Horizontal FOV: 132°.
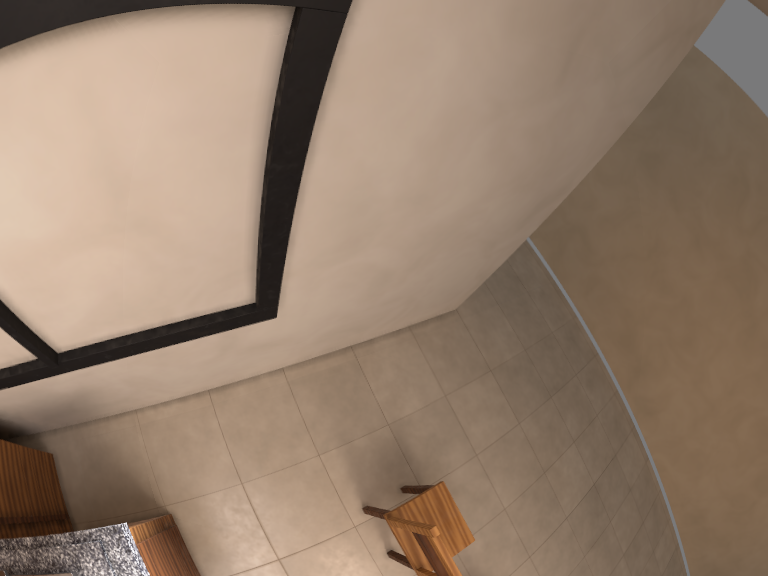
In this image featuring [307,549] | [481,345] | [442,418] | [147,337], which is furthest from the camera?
[481,345]

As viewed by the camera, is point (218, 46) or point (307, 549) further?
point (307, 549)

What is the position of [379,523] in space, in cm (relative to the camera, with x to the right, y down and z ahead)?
(-2.7, 142.8, 166.7)

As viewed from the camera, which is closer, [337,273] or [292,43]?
[292,43]

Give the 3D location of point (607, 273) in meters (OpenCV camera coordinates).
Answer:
(2.388, -0.155, 2.999)

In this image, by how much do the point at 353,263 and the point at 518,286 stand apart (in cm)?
246.2

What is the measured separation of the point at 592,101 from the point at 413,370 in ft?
6.489

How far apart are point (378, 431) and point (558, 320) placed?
2.303m

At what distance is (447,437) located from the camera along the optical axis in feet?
6.972

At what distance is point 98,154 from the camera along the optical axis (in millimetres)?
422

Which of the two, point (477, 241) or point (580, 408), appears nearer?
point (477, 241)

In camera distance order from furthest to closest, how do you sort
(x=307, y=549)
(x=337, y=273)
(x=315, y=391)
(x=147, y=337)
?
(x=315, y=391)
(x=307, y=549)
(x=337, y=273)
(x=147, y=337)

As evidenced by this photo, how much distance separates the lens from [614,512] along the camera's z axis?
214.0 cm

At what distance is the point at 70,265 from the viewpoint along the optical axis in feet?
1.854

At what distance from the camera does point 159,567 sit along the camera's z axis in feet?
2.475

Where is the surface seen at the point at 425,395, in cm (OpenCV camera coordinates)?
(29.2, 75.7, 224.8)

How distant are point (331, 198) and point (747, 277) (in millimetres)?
3445

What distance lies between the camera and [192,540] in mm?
1246

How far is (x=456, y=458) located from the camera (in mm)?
2058

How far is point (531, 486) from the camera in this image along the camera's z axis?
2092 mm

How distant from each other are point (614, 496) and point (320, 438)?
288.8cm

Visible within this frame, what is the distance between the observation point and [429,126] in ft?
2.624

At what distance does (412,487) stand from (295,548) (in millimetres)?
784
